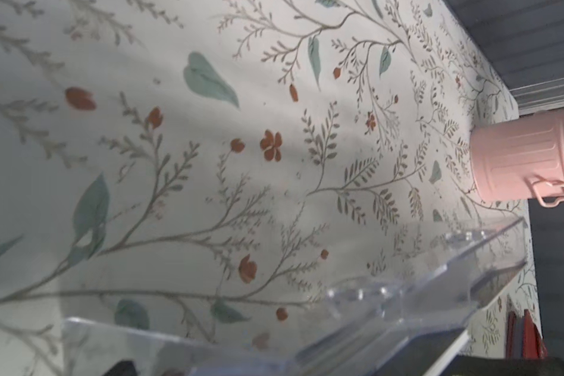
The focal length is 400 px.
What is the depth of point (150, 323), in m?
0.150
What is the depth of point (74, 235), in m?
0.134
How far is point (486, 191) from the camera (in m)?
0.476
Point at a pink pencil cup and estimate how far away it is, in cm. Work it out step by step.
Location: (528, 160)
Opposite edges: (521, 117), (536, 199)
Size in the image = sqrt((536 - 521)^2 + (199 - 117)^2) = 83 px
Actual size ≈ 8.8 cm
Depth = focal length * actual size / size in the image = 400 * 8.8 / 83 = 42.4 cm
